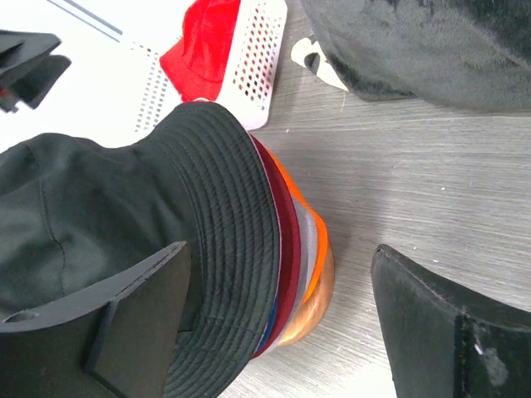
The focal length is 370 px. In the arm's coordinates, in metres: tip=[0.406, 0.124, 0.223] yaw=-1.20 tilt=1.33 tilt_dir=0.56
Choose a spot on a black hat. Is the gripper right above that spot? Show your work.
Black hat: at (101, 203)
Going straight down, the gripper lands at: (440, 304)
Offset right in the picture ≈ -0.113 m
Offset up in the picture ≈ 0.044 m
Picture right, in the arm's axes = (cos(yaw), sin(yaw)) = (cos(-1.20), sin(-1.20)) = (0.362, -0.932)
Picture up, in the arm's axes = (-sin(yaw), cos(yaw)) = (0.932, 0.362)
Move = offset right × picture right + offset up × picture up = -0.113 × (0.362, -0.932) + 0.044 × (0.932, 0.362) = (0.000, 0.121) m
Goal = tip + move = (0.406, 0.124) + (0.000, 0.121) = (0.406, 0.245) m
Distance to move = √(0.000² + 0.121²) = 0.121 m
Lined up (within 0.02 m)? 0.121 ≥ 0.02, so no
